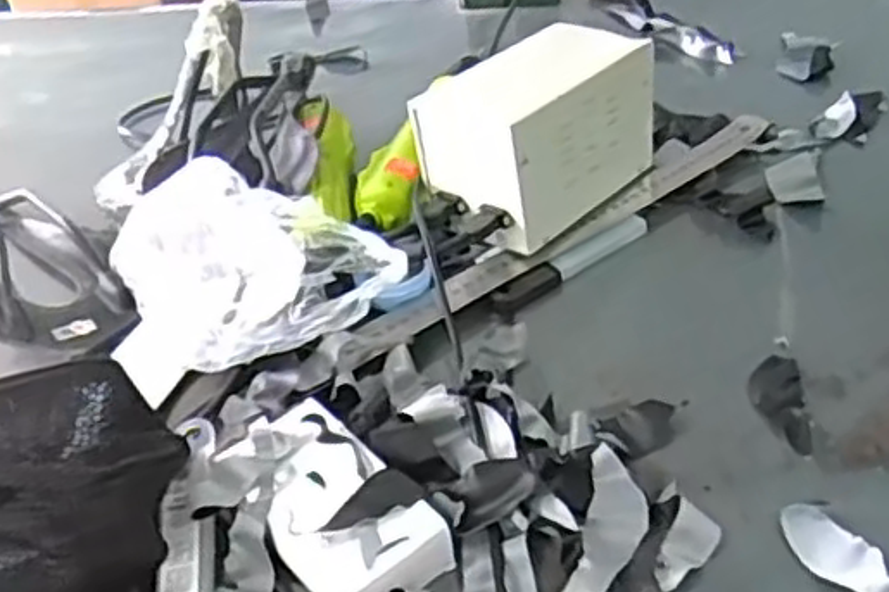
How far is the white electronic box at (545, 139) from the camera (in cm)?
70.2
